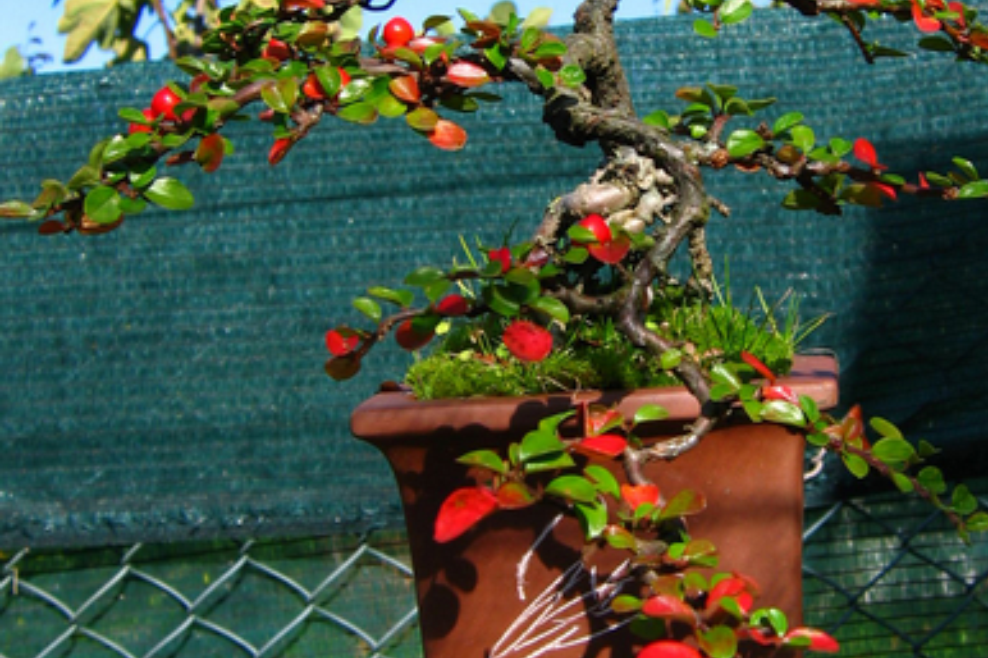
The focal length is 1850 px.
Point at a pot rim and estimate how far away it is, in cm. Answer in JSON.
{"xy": [510, 408], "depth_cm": 54.3}
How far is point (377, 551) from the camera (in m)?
0.794
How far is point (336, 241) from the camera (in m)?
0.766
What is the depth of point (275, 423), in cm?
76.2
